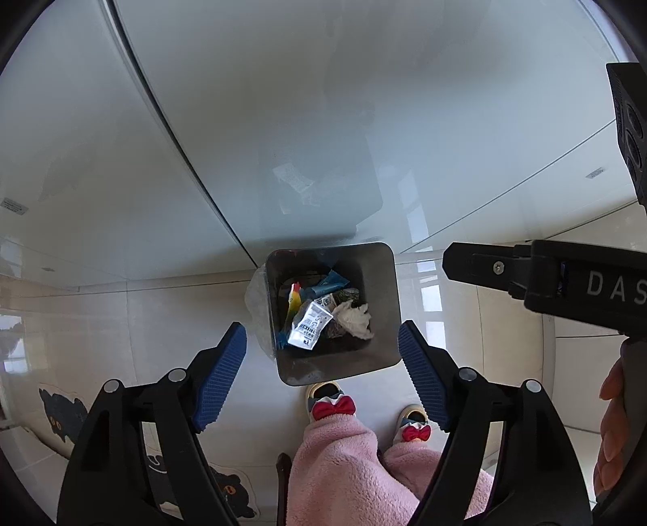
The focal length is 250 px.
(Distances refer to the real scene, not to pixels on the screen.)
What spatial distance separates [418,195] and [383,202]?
0.044 m

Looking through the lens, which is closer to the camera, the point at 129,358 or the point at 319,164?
the point at 319,164

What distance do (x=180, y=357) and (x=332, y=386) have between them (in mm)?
436

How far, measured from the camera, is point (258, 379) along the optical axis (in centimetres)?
61.0

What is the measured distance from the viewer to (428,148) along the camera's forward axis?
17.6 centimetres

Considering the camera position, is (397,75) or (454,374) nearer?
(454,374)

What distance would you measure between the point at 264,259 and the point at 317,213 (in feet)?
0.820

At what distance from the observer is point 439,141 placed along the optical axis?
165mm

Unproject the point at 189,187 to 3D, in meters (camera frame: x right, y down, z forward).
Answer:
(-0.118, -0.064, 0.188)

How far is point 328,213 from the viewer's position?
0.303 m

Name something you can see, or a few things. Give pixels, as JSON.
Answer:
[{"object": "white printed sachet", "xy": [309, 328]}, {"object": "crumpled white tissue", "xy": [356, 320]}, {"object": "blue wrapper", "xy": [330, 283]}, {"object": "yellow-and-red wrapper", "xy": [294, 297]}]

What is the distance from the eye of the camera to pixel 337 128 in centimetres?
14.7

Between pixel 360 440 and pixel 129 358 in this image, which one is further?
pixel 129 358

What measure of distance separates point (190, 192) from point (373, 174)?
6.62 inches

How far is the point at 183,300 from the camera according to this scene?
611 millimetres

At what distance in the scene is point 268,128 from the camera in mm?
137

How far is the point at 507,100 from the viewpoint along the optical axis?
108 mm

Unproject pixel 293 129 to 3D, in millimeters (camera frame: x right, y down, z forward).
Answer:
(-20, -84, 143)
